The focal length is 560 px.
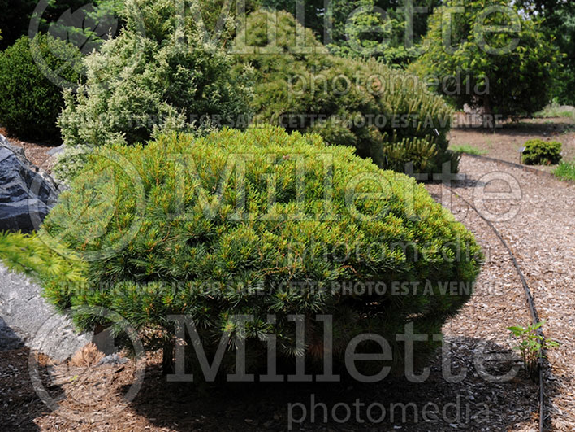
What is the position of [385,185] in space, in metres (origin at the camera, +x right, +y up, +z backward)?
(0.58, 0.18, -3.33)

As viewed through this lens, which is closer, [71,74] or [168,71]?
[168,71]

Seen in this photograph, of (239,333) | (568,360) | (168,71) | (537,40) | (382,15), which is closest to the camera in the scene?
(239,333)

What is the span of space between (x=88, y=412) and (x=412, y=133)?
24.7 feet

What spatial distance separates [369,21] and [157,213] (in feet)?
57.7

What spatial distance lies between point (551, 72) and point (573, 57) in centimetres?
819

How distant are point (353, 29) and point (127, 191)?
54.5 ft

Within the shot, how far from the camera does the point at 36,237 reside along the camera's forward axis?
6.39 ft

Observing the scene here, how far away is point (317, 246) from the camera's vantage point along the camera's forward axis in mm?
2821

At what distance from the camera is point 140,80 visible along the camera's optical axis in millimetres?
4815

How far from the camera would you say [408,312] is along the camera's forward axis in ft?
10.3

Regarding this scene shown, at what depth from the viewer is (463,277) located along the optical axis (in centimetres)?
328

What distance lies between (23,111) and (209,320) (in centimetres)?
645

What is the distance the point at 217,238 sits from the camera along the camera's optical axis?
113 inches

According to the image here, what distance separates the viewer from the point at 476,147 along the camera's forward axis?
13.2 meters

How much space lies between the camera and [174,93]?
4904mm

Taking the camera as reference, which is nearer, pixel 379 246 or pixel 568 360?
pixel 379 246

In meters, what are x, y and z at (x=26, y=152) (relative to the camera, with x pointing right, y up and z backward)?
(-3.65, 0.89, -7.74)

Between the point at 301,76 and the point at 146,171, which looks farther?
the point at 301,76

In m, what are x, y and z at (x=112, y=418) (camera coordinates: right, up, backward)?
(-0.97, -1.12, -3.09)

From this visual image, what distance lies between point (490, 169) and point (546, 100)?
6296 millimetres

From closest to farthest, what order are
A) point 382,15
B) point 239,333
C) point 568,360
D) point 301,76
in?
point 239,333, point 568,360, point 301,76, point 382,15

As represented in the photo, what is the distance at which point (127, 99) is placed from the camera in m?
4.77
